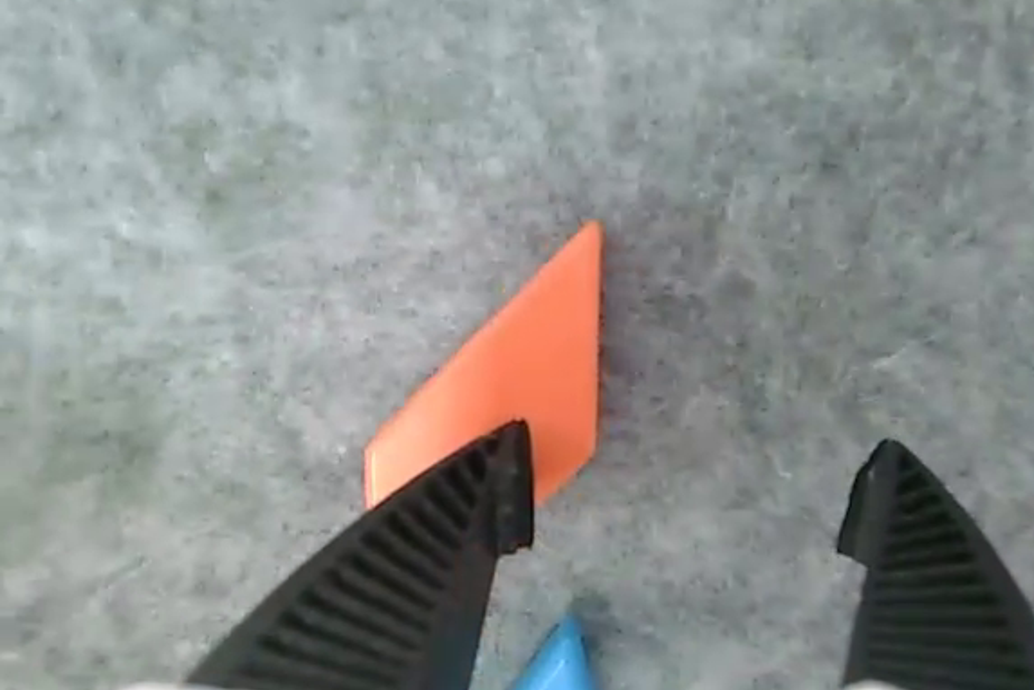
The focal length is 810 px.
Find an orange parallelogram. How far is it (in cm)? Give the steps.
Position in the image: (506, 365)
Edges: (461, 345), (581, 465)
Size in pixels = √((581 - 461)² + (465 - 345)²) = 170 px
True size ≈ 2.6 cm
Depth = focal length × true size / size in pixels = 810 × 2.6 / 170 = 12.4 cm
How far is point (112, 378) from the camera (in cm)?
12.9
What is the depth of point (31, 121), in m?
0.12
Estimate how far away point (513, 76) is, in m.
0.12
